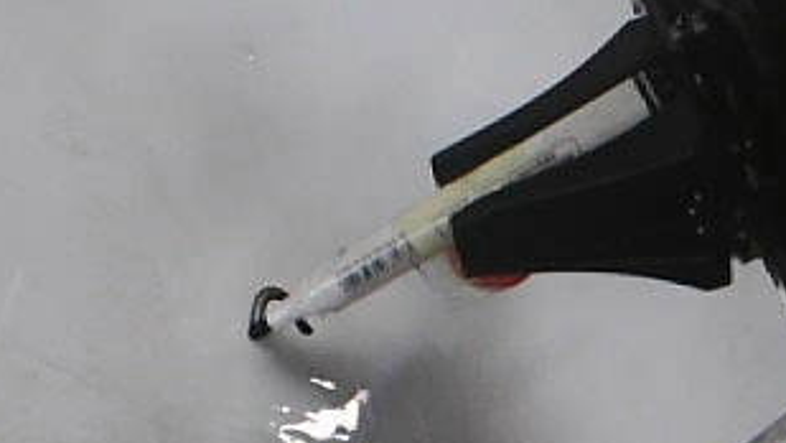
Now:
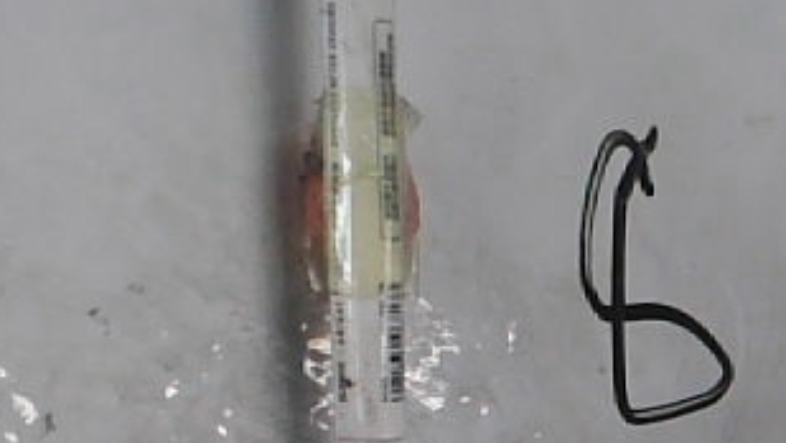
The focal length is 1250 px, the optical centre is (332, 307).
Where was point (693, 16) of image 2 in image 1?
[310, 173]
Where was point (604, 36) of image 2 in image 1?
[231, 213]
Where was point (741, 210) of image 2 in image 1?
[397, 323]
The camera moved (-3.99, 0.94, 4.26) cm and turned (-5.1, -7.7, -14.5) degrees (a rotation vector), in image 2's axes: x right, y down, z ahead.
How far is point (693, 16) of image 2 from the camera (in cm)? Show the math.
In image 1: (310, 173)
Lens distortion: small
With the camera's turn undone = (310, 173) rotated by (5.1, 7.7, 14.5) degrees = (527, 79)
Disparity in x = 527 - 693 = -166 px
Pixels from centre = 527 - 332 = 195 px
Depth = (focal length × move right - pixels from centre × move ahead) / disparity = (1250 × (-3.99) - 195 × 4.26) / (-166) = (-4987.5 - 830.7) / (-166) = -5818.2 / (-166) = 35.0 cm
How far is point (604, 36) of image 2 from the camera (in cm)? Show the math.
In image 1: (231, 213)
Lens distortion: small
With the camera's turn undone = (231, 213) rotated by (5.1, 7.7, 14.5) degrees = (439, 100)
Disparity in x = 439 - 604 = -165 px
Pixels from centre = 439 - 332 = 107 px
Depth = (focal length × move right - pixels from centre × move ahead) / disparity = (1250 × (-3.99) - 107 × 4.26) / (-165) = (-4987.5 - 455.82) / (-165) = -5443.32 / (-165) = 33.0 cm
